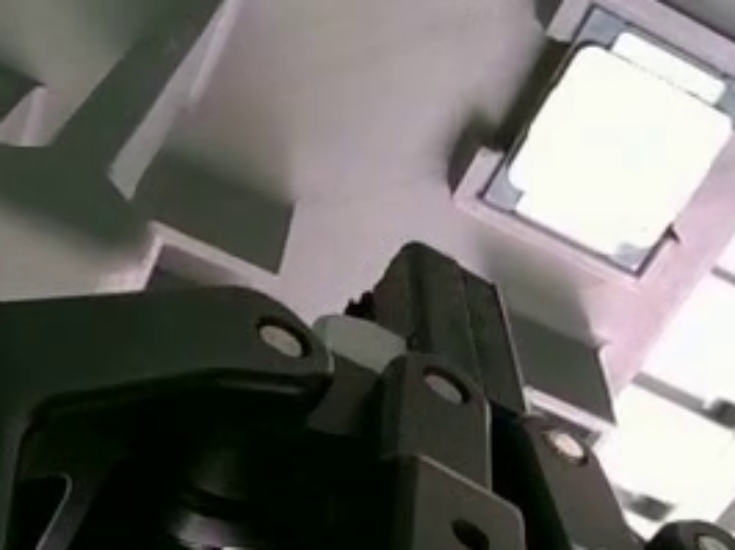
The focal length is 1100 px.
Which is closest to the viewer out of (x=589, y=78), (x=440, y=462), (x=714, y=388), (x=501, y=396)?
(x=440, y=462)

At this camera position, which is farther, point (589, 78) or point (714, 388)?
point (714, 388)

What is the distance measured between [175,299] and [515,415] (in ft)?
0.14

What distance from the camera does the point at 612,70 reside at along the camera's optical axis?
25.9cm

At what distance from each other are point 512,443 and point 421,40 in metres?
0.16

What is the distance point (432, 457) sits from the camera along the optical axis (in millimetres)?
108

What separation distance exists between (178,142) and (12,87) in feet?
0.14

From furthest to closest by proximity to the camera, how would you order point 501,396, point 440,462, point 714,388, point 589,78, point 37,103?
point 714,388, point 37,103, point 589,78, point 501,396, point 440,462

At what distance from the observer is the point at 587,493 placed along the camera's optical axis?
122 mm

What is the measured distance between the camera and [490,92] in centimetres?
27.8

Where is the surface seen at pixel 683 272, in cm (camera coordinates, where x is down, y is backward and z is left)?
(0.0, -29.8, -8.5)

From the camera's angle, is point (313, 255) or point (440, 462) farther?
point (313, 255)

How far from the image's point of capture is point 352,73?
0.28m

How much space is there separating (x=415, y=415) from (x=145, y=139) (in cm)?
10.4

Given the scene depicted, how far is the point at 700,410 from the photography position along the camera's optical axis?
0.33 meters

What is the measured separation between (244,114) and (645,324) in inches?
4.86

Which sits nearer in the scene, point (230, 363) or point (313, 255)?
point (230, 363)

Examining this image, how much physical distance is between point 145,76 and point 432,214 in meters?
0.11

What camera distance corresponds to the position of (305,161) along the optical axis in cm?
28.7

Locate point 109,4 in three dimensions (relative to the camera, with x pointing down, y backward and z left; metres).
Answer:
(-0.065, -0.271, 0.063)

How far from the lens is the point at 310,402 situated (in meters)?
0.11

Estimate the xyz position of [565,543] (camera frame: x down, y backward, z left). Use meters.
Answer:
(0.027, -0.110, -0.020)

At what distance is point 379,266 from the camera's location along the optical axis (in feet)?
0.98
